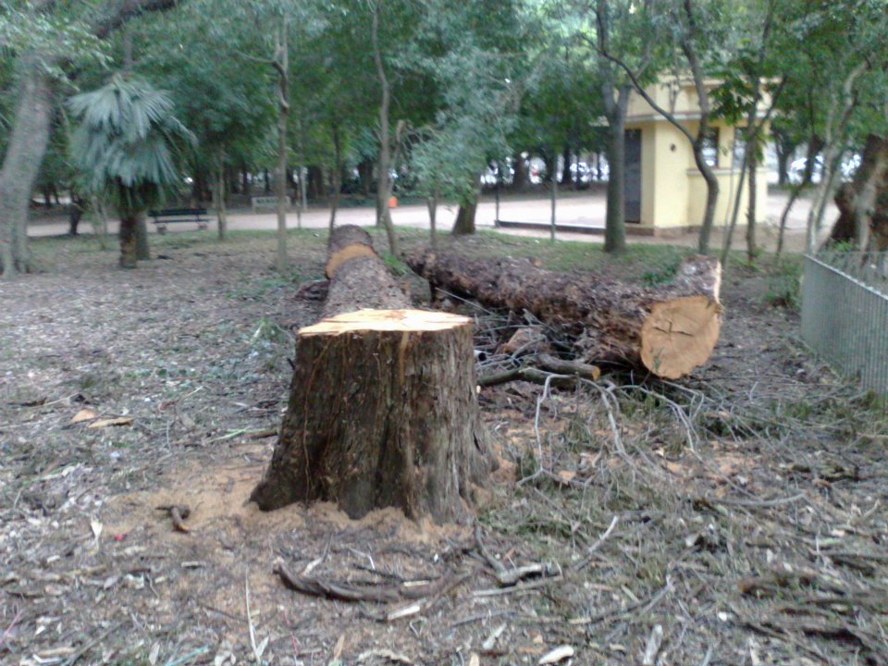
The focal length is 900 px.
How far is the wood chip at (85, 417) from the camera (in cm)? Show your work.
Edge pixels: (70, 419), (97, 414)
Physical size ~ 19.7 cm
Size in the image = sqrt((97 - 70)**2 + (419 - 414)**2) = 27 px
Depth = focal length * physical size / size in the image = 900 * 19.7 / 27 = 656.7 cm
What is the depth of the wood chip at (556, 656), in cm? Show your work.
Edge pixels: (538, 663), (574, 648)
Physical size ~ 14.9 cm
Size in the image = sqrt((574 - 538)**2 + (663 - 648)**2) = 39 px
Depth = focal length * physical size / size in the image = 900 * 14.9 / 39 = 343.8 cm
